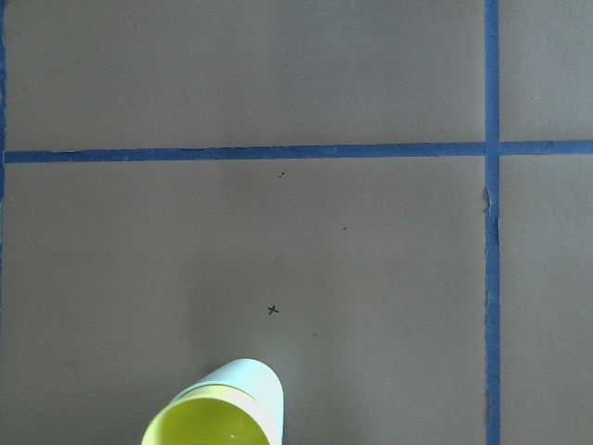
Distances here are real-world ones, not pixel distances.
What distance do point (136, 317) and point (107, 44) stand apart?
0.226 meters

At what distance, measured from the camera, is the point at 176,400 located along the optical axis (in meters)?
0.242

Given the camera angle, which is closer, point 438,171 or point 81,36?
point 438,171

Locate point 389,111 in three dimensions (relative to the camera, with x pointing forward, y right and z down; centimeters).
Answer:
(32.9, 7.1, -8.4)

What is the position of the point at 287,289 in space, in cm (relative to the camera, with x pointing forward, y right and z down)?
(33.4, -0.8, 5.3)

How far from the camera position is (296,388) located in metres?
0.331

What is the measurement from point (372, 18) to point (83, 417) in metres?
0.394

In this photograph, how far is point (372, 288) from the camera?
327mm

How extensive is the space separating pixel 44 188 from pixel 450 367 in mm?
355

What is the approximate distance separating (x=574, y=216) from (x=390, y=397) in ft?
0.625

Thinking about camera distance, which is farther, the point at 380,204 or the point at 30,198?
the point at 30,198

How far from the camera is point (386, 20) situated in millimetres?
330

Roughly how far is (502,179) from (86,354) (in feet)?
1.165

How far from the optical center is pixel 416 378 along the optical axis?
32.2 centimetres

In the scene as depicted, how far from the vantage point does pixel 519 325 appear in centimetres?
31.6

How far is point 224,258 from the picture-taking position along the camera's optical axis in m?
0.339

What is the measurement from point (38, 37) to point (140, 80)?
3.91 inches

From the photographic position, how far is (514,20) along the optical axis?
0.321 m

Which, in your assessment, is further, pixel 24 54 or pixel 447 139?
pixel 24 54

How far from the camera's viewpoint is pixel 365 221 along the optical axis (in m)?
0.329

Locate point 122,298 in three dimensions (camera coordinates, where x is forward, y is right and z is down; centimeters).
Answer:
(34.7, -14.2, 6.3)
